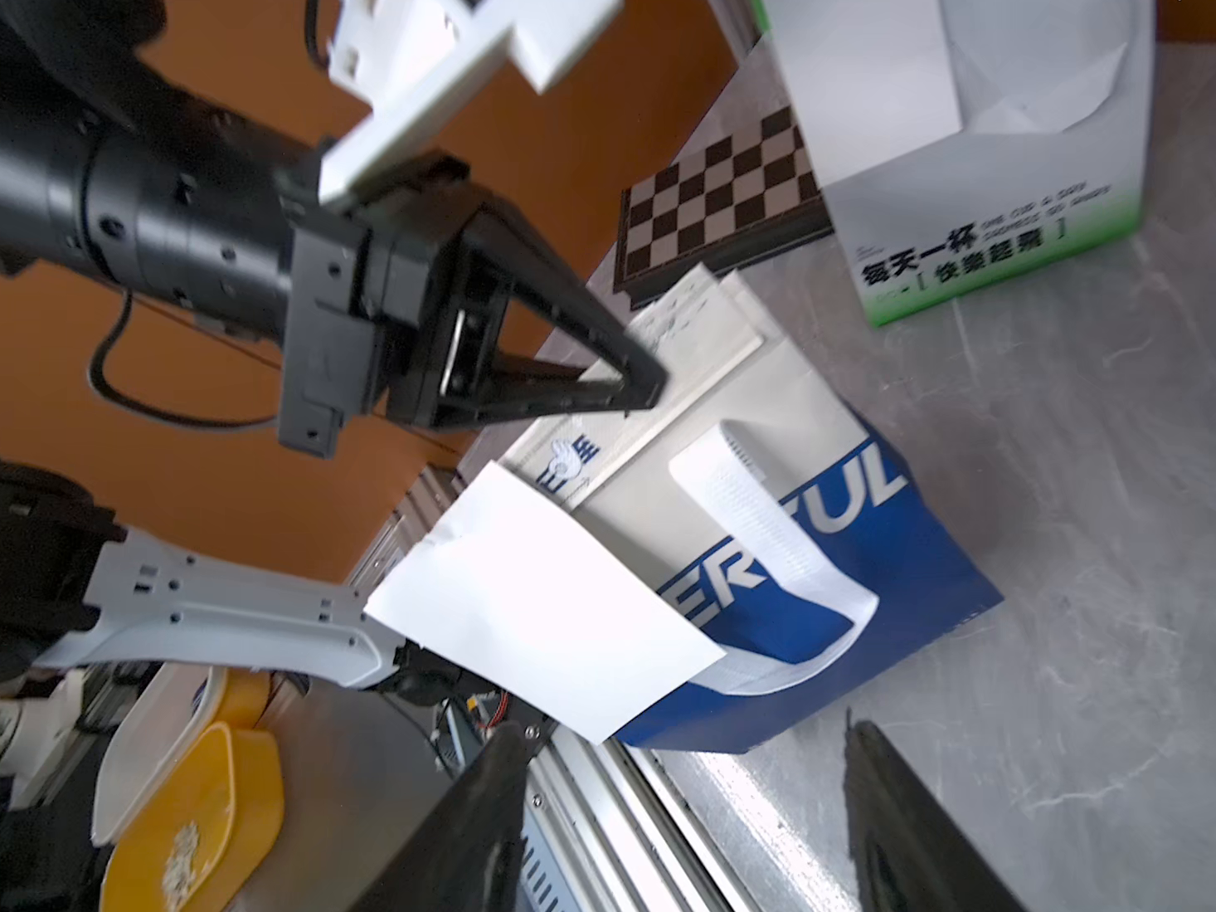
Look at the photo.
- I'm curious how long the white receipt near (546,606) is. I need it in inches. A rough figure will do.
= 5
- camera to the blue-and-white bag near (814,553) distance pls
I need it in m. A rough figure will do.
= 0.24
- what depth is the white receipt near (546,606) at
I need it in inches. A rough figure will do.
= 10
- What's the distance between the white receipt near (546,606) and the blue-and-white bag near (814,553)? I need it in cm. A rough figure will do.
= 12
